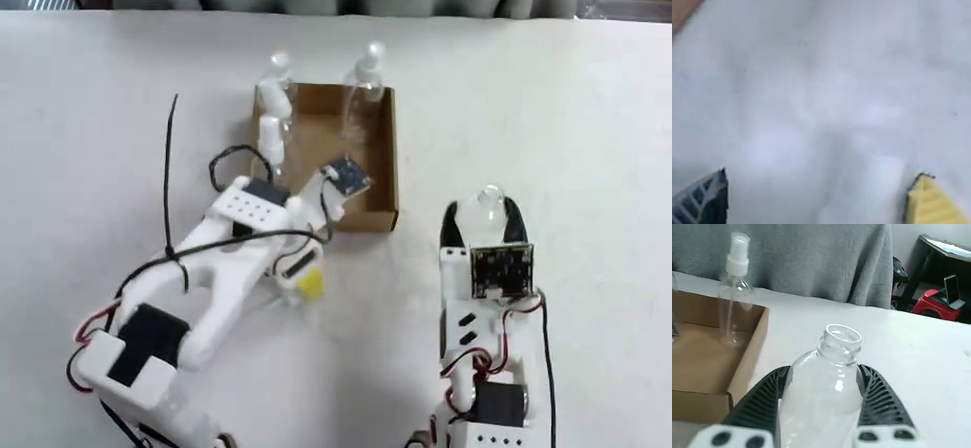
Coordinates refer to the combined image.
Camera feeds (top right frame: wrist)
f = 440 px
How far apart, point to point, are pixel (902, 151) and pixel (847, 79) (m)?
A straight line from pixel (902, 151) to pixel (847, 79) would be 0.026 metres long.
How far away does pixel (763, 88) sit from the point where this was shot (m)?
The z-distance from the camera to pixel (763, 88) is 0.124 metres.
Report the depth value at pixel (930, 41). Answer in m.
In this image, the depth of pixel (930, 41) is roughly 0.121 metres.
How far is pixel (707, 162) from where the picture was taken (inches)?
From where the picture was taken, pixel (707, 162) is about 5.2 inches away.
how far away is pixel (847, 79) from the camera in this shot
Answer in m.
Pixel (847, 79) is at a depth of 0.123 metres.
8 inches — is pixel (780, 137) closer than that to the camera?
yes
